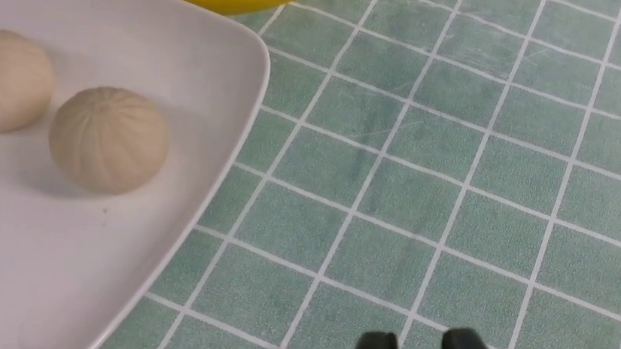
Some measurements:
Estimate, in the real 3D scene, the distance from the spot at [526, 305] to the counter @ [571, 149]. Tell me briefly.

Straight line: 10.4 cm.

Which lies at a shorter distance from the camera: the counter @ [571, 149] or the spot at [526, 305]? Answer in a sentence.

The spot at [526, 305] is closer to the camera.

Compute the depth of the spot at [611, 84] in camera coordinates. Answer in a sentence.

It's about 39.9 cm away.

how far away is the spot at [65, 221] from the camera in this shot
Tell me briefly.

34.7 cm from the camera.

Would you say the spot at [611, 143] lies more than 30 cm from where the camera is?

yes

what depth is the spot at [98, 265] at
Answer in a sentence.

It's about 33.3 cm away.

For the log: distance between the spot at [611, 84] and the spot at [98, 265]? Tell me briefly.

About 30.4 cm.

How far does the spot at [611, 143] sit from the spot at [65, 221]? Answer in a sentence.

It comes to 29.3 cm.

